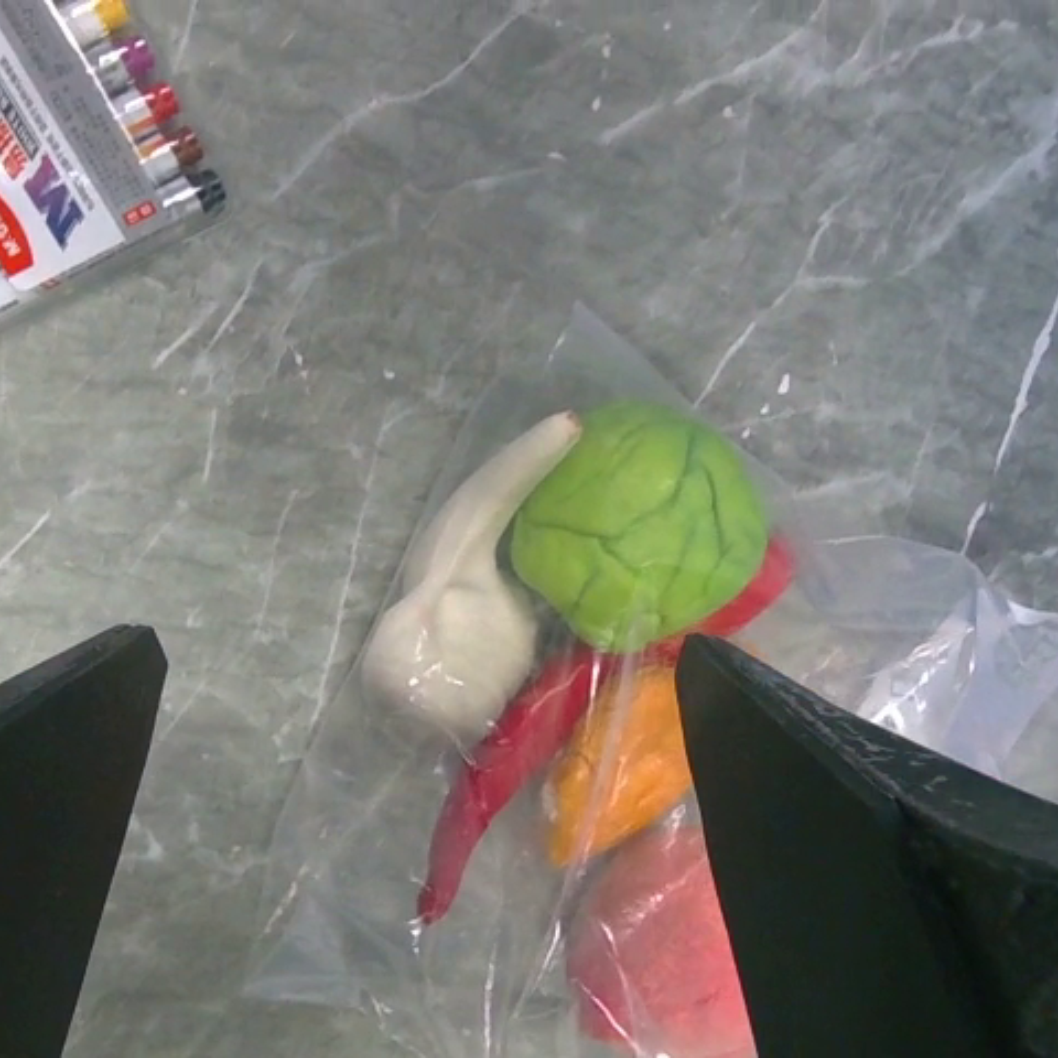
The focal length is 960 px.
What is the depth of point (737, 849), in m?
0.12
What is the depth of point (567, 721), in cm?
28.6
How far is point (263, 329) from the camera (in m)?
0.27
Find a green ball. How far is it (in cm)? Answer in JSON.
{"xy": [640, 523], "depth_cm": 24.0}
